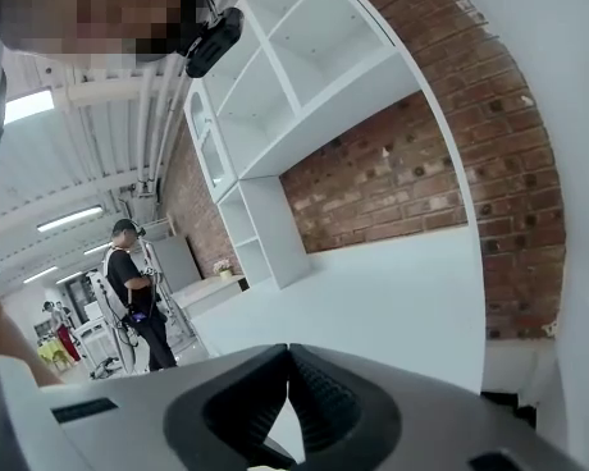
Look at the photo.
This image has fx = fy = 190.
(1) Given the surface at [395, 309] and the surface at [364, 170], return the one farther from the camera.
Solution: The surface at [364, 170], it's more distant.
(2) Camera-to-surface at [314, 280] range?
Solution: 77.5 centimetres.
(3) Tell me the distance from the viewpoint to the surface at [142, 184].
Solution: Close to 266.9 centimetres.
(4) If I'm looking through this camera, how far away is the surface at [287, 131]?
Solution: Roughly 54.1 centimetres.
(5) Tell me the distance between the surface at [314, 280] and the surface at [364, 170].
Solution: That's roughly 48.8 centimetres.
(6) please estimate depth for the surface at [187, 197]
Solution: Somewhere near 229.3 centimetres.
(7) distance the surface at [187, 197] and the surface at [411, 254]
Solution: ~251.4 centimetres
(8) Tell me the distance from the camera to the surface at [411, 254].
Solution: It's roughly 60.1 centimetres from the lens.
